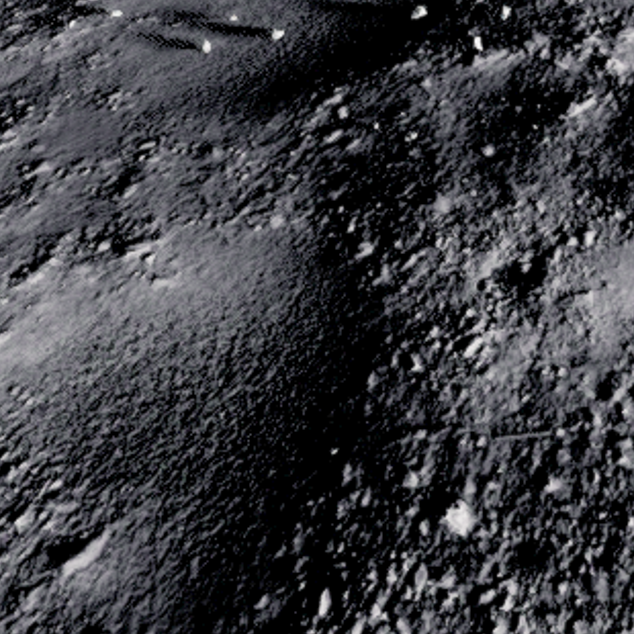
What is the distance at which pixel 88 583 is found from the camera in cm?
133

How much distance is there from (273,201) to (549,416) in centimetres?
95

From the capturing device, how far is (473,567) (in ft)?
4.22

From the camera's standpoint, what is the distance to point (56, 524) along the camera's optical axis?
55.1 inches

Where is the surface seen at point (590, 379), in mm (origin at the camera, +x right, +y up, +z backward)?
(594, -120, -1485)

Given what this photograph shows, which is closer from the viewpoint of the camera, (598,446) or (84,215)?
(598,446)

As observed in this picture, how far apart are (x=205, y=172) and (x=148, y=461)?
94 centimetres

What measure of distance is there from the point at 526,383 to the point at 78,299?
114 centimetres

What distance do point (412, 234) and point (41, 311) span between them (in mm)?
1007

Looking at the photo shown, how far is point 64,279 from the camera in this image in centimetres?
180

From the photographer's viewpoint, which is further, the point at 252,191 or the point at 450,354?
the point at 252,191

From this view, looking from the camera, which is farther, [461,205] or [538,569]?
[461,205]

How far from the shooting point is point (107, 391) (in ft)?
5.17

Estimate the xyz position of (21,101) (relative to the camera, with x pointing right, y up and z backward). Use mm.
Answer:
(-1153, 845, -2423)

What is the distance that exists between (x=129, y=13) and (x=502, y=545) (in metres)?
2.66

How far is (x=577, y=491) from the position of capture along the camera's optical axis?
53.1 inches

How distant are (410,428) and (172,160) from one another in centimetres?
118

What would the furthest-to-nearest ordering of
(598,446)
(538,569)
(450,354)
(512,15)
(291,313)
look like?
(512,15), (291,313), (450,354), (598,446), (538,569)

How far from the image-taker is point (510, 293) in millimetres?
1642

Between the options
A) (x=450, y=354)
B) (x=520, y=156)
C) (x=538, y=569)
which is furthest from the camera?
(x=520, y=156)

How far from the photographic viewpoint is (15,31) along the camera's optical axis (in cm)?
283

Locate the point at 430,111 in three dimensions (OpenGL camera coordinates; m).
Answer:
(0.39, 0.70, -2.13)

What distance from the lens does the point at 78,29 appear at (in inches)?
109
